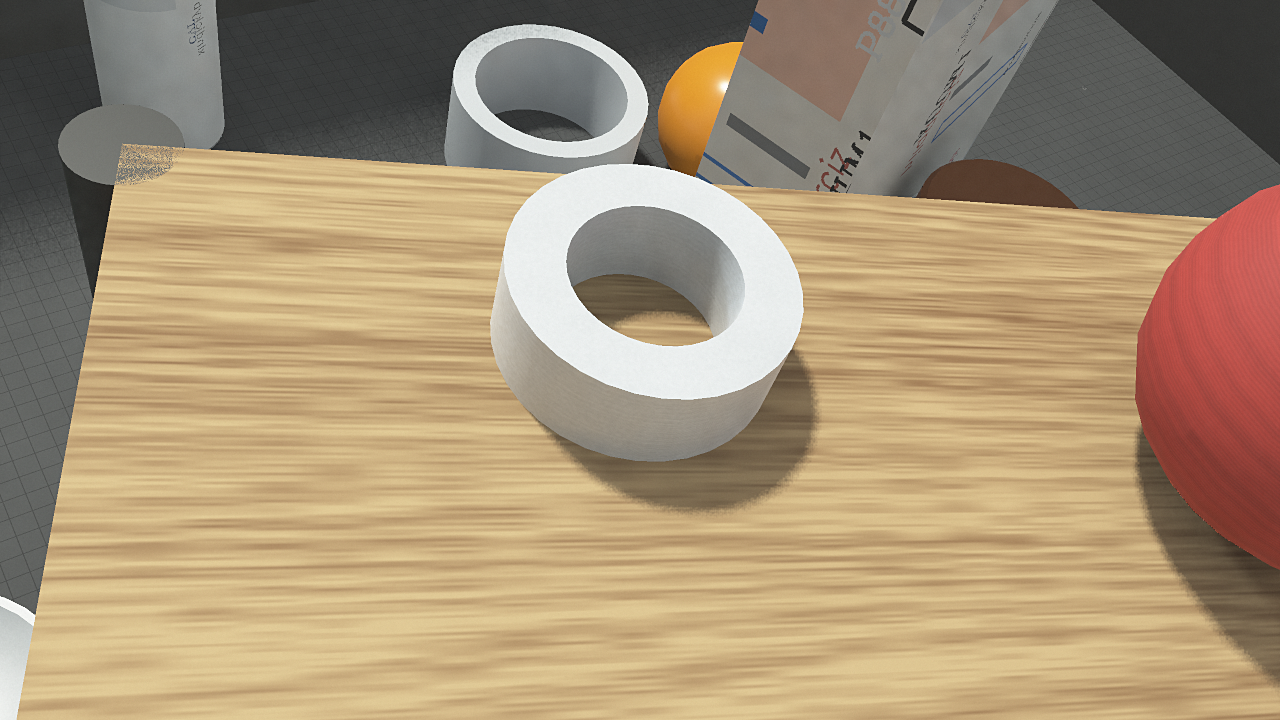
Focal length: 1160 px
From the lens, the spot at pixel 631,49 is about 68 cm away.
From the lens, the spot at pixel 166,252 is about 20 cm away.
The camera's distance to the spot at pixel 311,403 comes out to 19 cm.
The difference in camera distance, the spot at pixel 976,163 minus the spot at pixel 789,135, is 7 cm.
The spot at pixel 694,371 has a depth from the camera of 19 cm.
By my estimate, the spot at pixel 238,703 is 16 cm from the camera.
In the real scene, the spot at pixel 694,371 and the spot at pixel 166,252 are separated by 10 cm, point to point.
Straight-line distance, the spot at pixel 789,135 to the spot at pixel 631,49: 32 cm.
